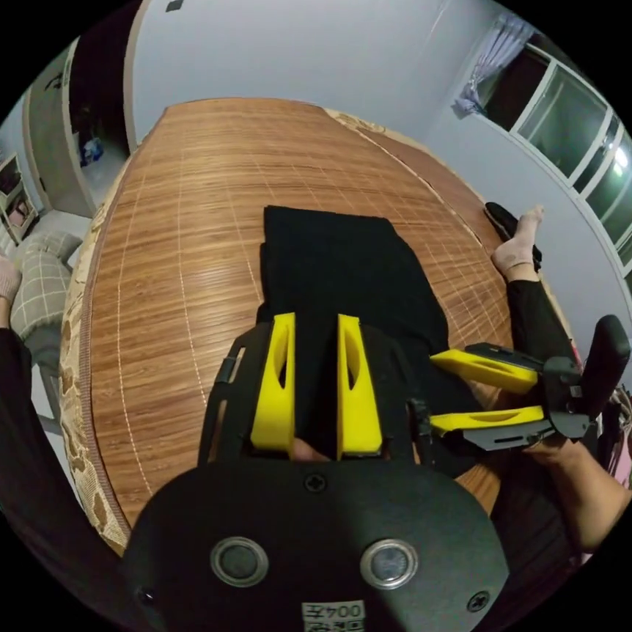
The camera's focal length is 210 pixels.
Which of pixel (225, 284) and pixel (391, 191) is the camera farther from? Tell me briefly. pixel (391, 191)
Say the depth of pixel (331, 211). I need it in cm. Tell me briefly. Close to 32.7 centimetres.
Pick the nearer of pixel (458, 424) and pixel (404, 292). Tell me briefly. Pixel (458, 424), it seems.
camera distance: pixel (147, 427) less than pixel (387, 195)? Answer yes or no. Yes.
How far do you reckon pixel (147, 427) is from pixel (404, 292)? I need it in cm. Tell me briefly. Close to 31.3 centimetres.
